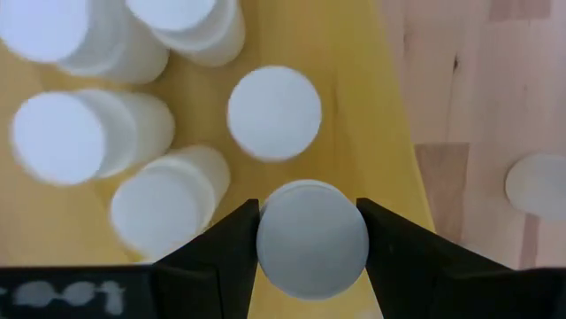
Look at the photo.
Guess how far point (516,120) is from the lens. Looks like 18.7 cm.
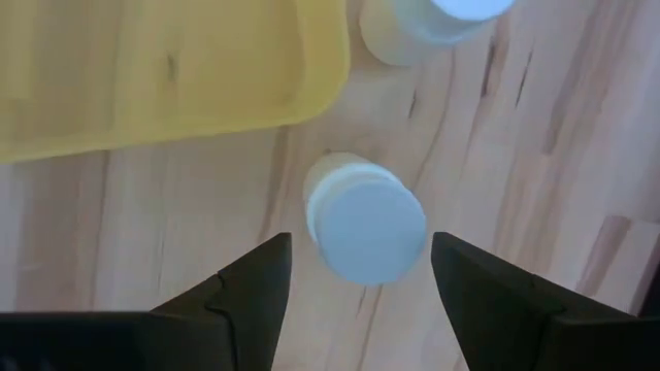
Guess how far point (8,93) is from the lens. Looks like 14.5 cm.
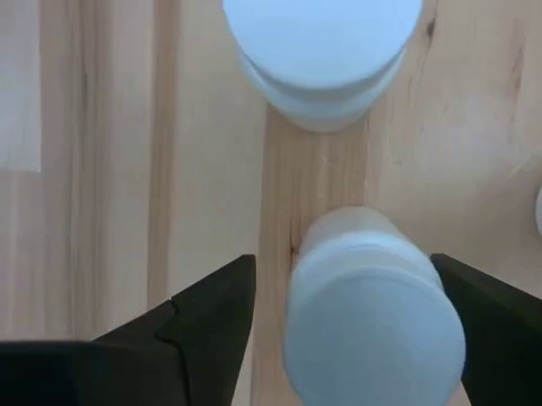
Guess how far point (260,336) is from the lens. Looks like 14.7 cm.
